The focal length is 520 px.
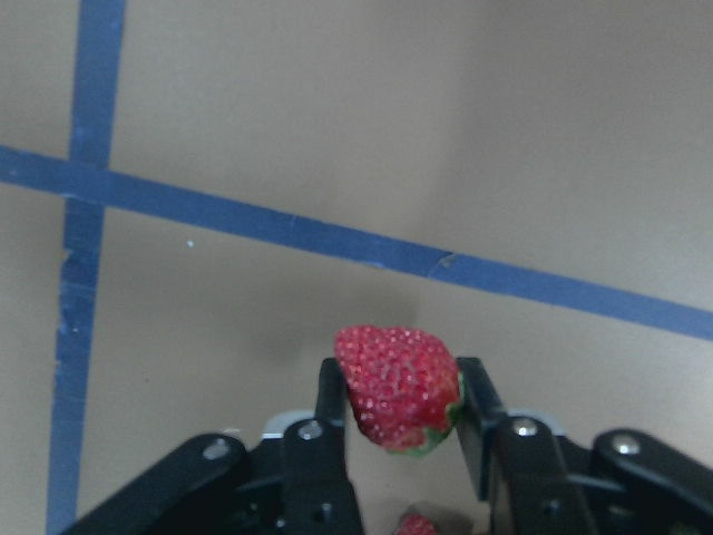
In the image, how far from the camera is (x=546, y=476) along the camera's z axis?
0.307 feet

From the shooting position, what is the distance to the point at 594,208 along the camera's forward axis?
0.151 metres

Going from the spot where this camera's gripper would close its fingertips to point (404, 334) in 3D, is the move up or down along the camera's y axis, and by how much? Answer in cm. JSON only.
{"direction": "up", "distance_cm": 2.0}

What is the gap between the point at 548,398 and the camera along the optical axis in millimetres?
178

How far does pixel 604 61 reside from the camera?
0.443ft

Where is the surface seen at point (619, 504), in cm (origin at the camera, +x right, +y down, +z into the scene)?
(4.8, 4.5, 9.8)

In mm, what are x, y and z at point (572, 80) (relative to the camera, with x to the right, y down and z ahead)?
(54, -49, 136)

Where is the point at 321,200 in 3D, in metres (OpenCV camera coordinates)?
(-0.012, -0.018, 0.143)

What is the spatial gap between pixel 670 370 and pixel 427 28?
0.457 ft

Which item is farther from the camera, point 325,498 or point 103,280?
point 103,280

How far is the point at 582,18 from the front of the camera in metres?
0.130

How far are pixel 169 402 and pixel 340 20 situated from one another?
12.3cm

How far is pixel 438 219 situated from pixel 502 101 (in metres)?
0.035

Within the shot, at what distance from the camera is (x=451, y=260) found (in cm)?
15.4

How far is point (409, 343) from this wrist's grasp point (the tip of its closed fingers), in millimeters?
28

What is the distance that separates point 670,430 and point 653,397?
0.019m

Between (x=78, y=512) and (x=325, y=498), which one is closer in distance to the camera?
(x=325, y=498)

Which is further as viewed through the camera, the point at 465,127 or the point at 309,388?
the point at 309,388

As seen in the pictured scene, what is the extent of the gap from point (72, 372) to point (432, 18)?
0.144 m

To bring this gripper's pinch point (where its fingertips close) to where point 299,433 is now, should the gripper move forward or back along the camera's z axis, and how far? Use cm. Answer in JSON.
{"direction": "back", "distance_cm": 4.9}

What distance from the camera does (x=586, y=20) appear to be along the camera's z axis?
0.130m

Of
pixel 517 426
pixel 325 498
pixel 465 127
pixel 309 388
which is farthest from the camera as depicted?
pixel 309 388

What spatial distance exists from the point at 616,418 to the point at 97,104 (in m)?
0.190

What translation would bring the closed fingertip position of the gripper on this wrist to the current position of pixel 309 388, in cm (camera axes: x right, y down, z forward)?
(-3.0, 0.1, 0.8)

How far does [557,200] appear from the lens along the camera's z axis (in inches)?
5.88

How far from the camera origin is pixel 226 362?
16.1 centimetres

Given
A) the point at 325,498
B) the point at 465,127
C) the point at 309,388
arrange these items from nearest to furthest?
1. the point at 325,498
2. the point at 465,127
3. the point at 309,388
